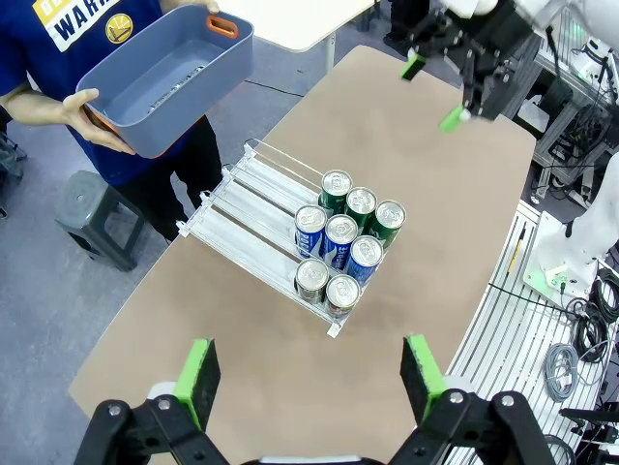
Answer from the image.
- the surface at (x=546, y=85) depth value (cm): 177.4
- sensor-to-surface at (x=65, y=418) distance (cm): 123.4
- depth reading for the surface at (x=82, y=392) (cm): 55.5
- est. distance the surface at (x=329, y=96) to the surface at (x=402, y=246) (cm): 43.2
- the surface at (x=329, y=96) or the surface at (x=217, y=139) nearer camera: surface at (x=329, y=96)
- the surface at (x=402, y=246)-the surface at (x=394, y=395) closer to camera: surface at (x=394, y=395)
